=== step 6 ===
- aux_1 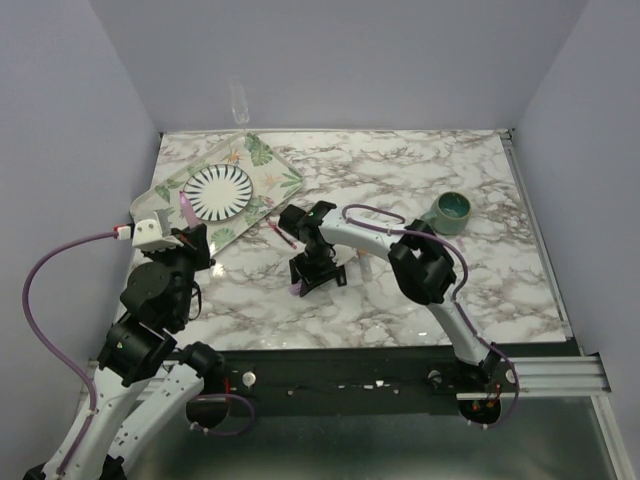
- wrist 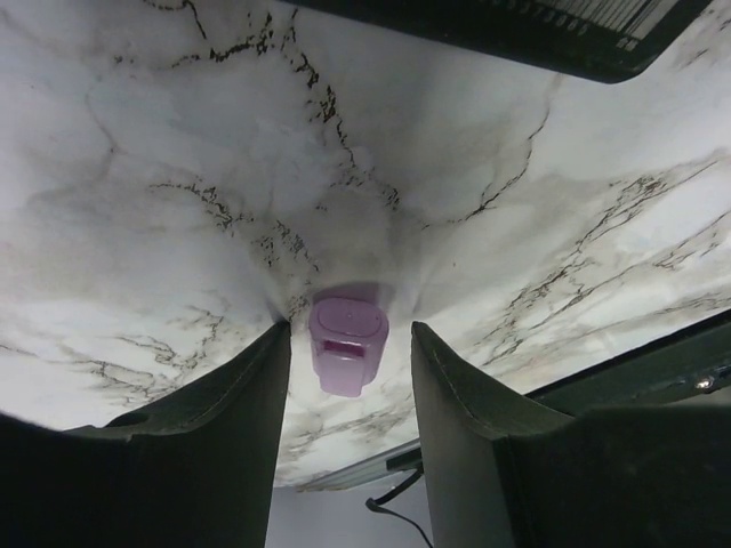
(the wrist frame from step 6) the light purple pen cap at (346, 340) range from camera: 13.2 cm
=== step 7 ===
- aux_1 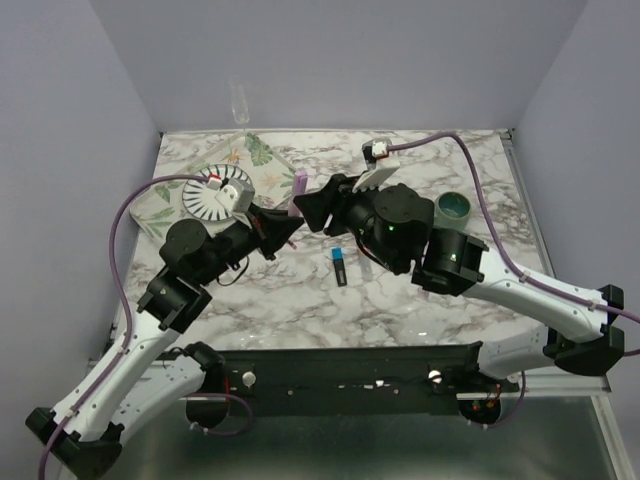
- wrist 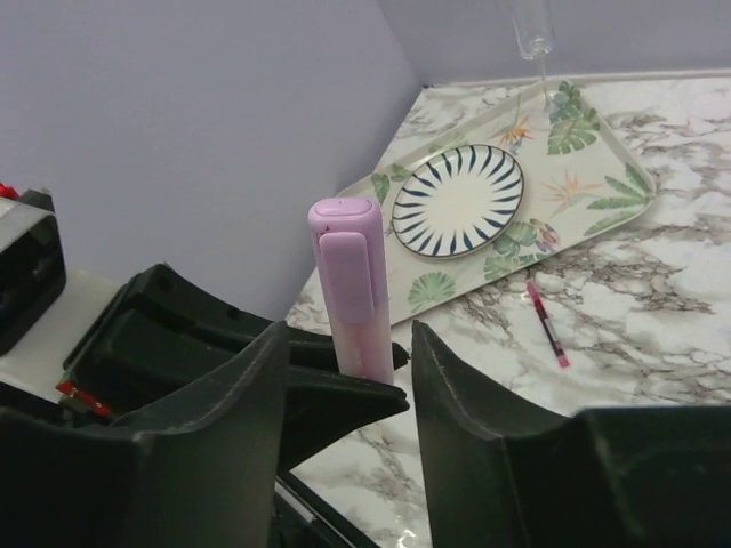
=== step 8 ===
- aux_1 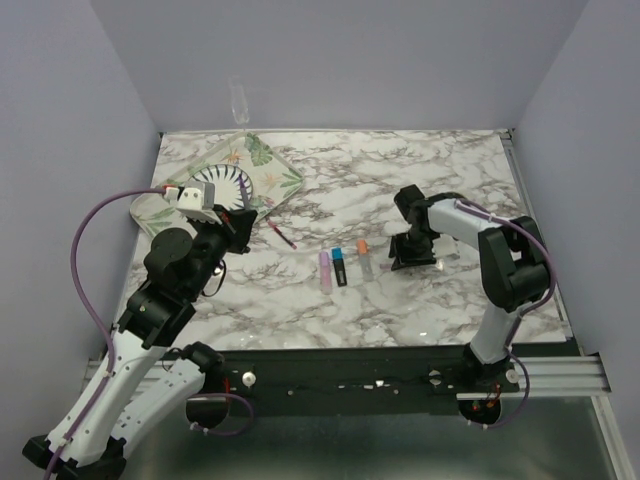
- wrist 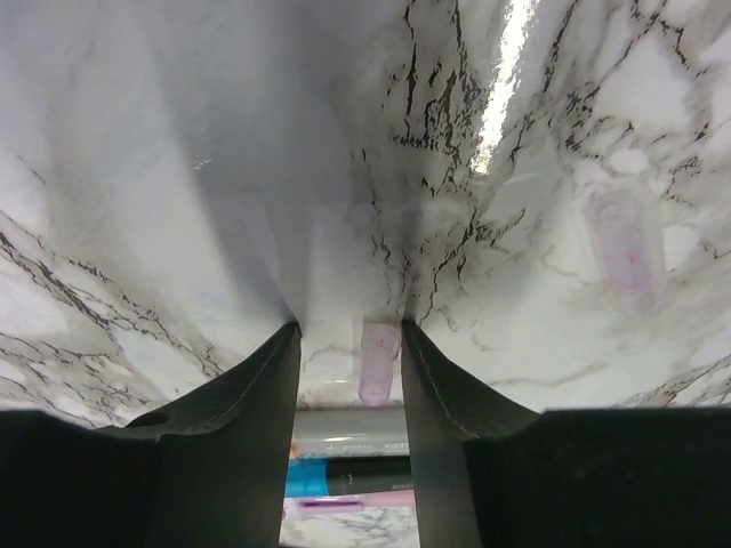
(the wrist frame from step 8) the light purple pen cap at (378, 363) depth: 16.7 cm
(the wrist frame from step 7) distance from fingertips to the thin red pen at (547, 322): 43.2 cm
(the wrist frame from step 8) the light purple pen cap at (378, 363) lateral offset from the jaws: 1.0 cm right
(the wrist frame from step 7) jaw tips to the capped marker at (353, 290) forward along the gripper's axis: 1.5 cm
